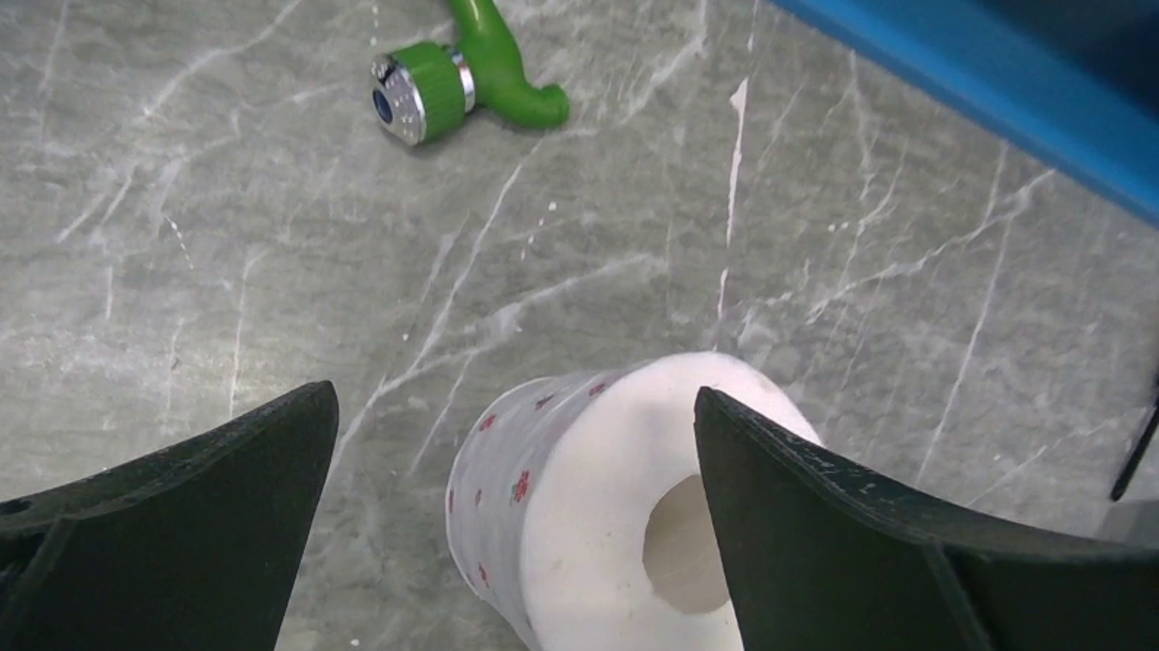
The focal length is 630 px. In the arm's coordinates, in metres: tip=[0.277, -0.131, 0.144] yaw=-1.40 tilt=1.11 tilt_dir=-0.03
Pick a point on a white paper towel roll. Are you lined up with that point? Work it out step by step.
White paper towel roll: at (580, 536)
Where the gripper would land, going straight down: (410, 416)
Gap right in the image ≈ 0.026 m
Gap up in the image ≈ -0.036 m
Image right, in the arm's axes = (cos(yaw), sin(yaw)) = (cos(-1.40), sin(-1.40)) = (0.170, -0.985)
Image up, in the arm's axes = (-sin(yaw), cos(yaw)) = (0.985, 0.170)
Move = gap right × image right + gap up × image up = 0.026 × (0.170, -0.985) + (-0.036) × (0.985, 0.170) = (-0.031, -0.032) m
Target = tip + move = (0.277, -0.131) + (-0.031, -0.032) = (0.246, -0.163) m
Distance to move = √((-0.031)² + (-0.032)²) = 0.045 m
Lined up (within 0.02 m)? 0.045 ≥ 0.02, so no
